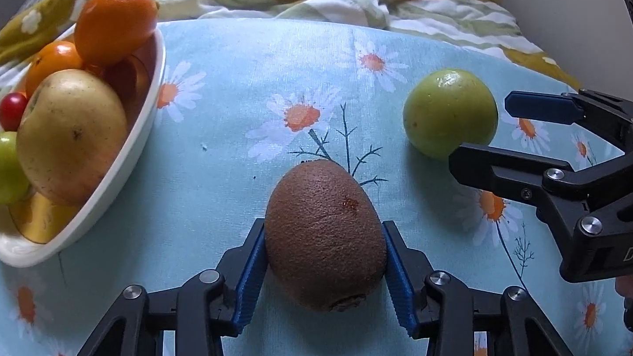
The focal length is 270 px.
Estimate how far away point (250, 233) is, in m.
0.106
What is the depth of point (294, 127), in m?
0.159
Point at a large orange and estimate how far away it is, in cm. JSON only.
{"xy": [116, 22], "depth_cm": 10.0}
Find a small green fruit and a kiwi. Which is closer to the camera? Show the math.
Small green fruit: pixel (450, 109), depth ≈ 12.5 cm
Kiwi: pixel (326, 244), depth ≈ 9.4 cm
Depths: 9.4 < 12.5
Closer to the camera: kiwi
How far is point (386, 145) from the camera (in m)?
0.160
